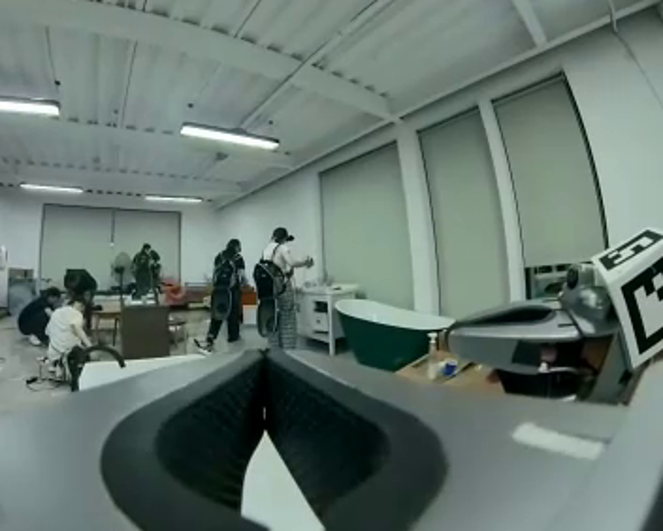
Which is closer to the camera if you compare pixel column 462, row 95 and pixel column 311, row 193?
Answer: pixel column 462, row 95
For the log: distance between pixel column 368, row 55 and pixel column 258, row 142 in meters? Roughly is fine.
Answer: 1.5
Estimate depth: pixel column 368, row 55. I need it in meters. Roughly is fine.
Answer: 2.2
i need the depth for pixel column 258, row 142
I need it in meters. Roughly is fine.
Answer: 3.0
is pixel column 358, row 49 closer than 5 m to the camera
Return a boolean.
Answer: true
What is the distance between the camera and pixel column 404, row 49 in meters? Roughly is fine.
Answer: 2.1
Checking: how far is pixel column 311, row 193 from pixel column 404, row 49 in meters? Roughly is fine.
Answer: 2.7
